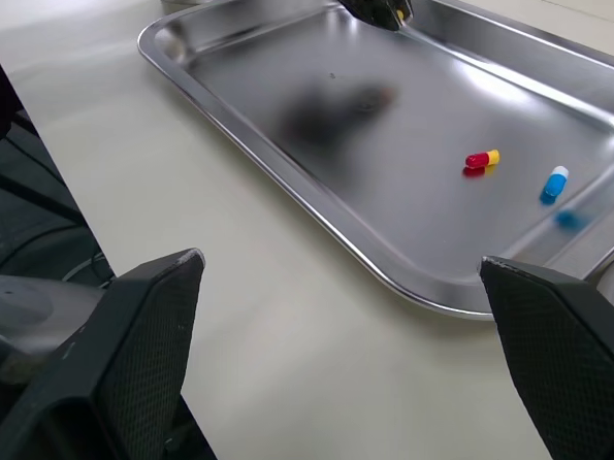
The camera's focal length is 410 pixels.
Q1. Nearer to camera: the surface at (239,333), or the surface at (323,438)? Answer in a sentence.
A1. The surface at (323,438) is in front.

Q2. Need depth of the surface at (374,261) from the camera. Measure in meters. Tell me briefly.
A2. Approximately 0.145 meters.

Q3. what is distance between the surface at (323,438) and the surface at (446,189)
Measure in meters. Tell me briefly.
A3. About 0.134 meters apart.

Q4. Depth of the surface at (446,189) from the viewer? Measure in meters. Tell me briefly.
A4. 0.205 meters.

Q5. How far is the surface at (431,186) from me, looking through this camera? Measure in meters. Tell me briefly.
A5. 0.207 meters or so.

